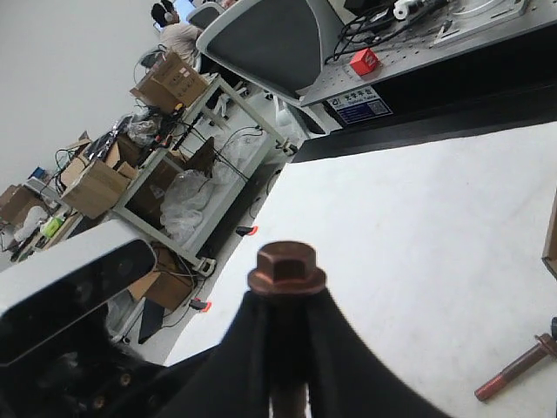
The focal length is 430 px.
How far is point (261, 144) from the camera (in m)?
2.142
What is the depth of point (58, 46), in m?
2.806
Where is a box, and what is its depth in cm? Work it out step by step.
Position in the image: (99, 186)
Endpoints: (80, 211), (111, 168)
Size in the image = √((111 − 80)² + (211 − 168)²) = 53 px
Physical size ≈ 20.5 cm
Depth = focal length × physical size / size in the image = 430 × 20.5 / 53 = 166.3 cm
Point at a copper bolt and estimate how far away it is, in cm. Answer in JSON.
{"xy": [507, 374], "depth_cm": 32.8}
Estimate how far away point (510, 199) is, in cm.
42.9
